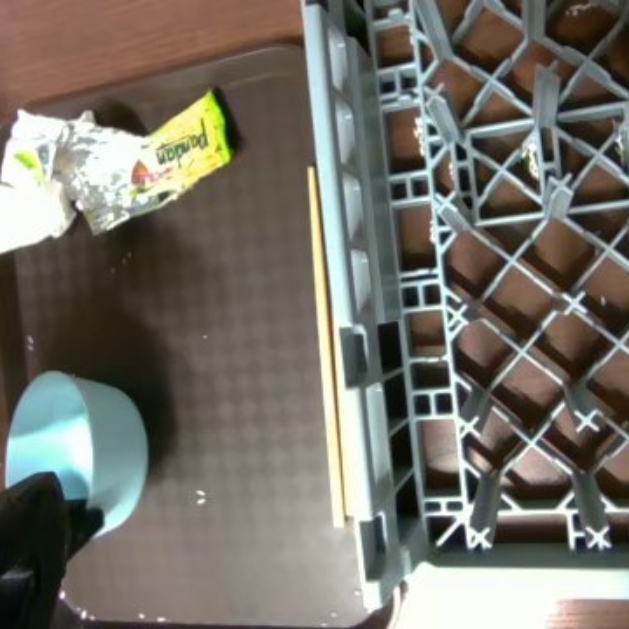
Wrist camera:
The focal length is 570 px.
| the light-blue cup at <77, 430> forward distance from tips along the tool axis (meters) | 0.241 |
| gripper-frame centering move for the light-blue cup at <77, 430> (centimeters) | left 20.5, then down 16.1 |
